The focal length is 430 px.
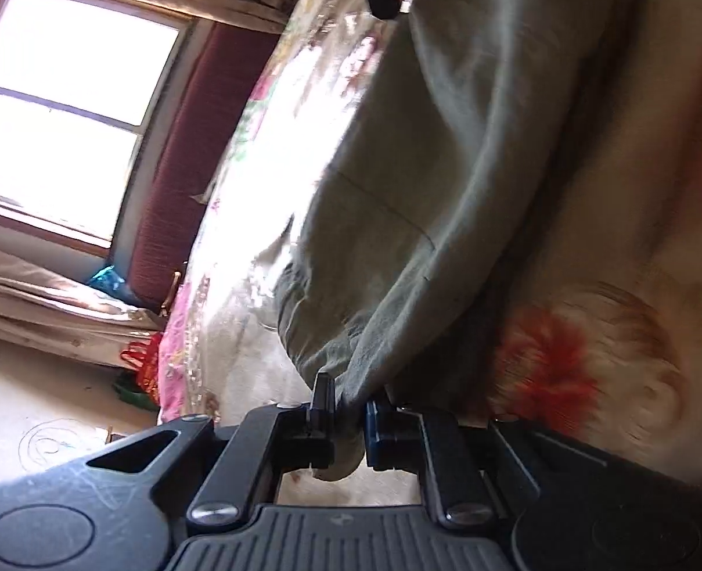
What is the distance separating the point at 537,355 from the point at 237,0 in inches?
91.33

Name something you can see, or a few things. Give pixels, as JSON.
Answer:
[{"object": "pants", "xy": [454, 172]}]

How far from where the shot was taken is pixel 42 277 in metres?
1.95

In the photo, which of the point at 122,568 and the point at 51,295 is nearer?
the point at 122,568

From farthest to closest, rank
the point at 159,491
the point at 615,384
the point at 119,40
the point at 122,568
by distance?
the point at 119,40 > the point at 615,384 > the point at 159,491 > the point at 122,568

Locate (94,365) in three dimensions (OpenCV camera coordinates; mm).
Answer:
(-1537, 483, 2249)

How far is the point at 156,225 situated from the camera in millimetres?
2070

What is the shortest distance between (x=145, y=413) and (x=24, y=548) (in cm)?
254.0

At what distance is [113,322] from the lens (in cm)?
203.0

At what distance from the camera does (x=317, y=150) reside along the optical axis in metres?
0.43

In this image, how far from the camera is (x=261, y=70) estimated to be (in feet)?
6.38

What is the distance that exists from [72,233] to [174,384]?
174.7 centimetres

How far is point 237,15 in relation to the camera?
1.81 m

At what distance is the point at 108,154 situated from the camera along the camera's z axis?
2.09 meters

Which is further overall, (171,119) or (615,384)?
(171,119)

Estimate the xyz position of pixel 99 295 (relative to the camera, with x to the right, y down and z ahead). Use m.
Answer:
(-1.364, 0.056, 2.072)

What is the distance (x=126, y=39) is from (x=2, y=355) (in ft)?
6.44

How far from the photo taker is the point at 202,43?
192.1 centimetres
